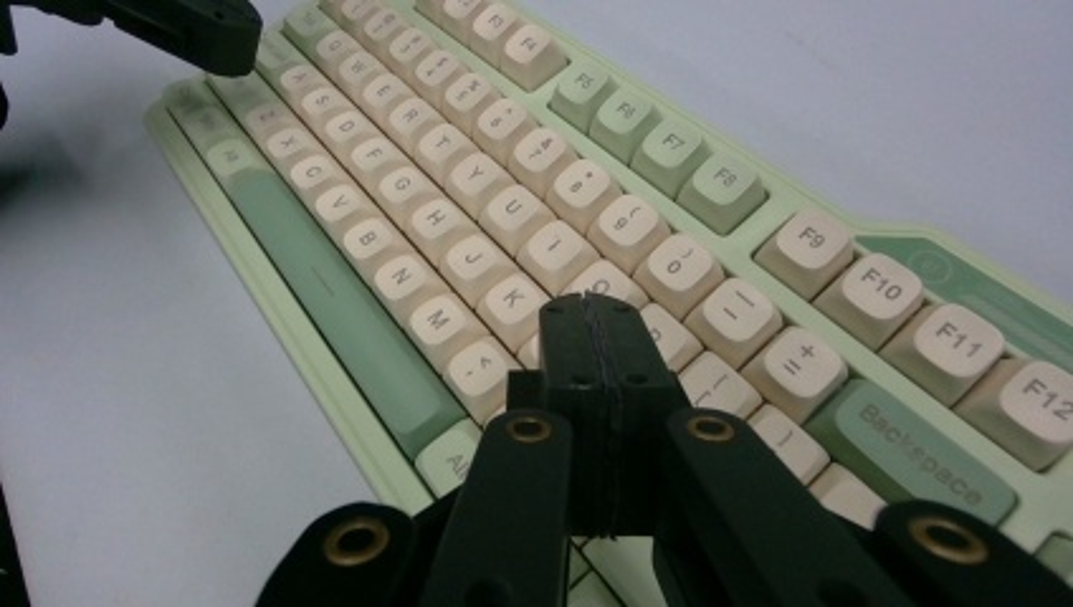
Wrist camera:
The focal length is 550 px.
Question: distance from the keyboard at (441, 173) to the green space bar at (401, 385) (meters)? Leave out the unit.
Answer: 0.072

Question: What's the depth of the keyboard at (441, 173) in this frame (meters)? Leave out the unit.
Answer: 0.177

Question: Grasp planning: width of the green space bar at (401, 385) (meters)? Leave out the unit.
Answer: 0.017

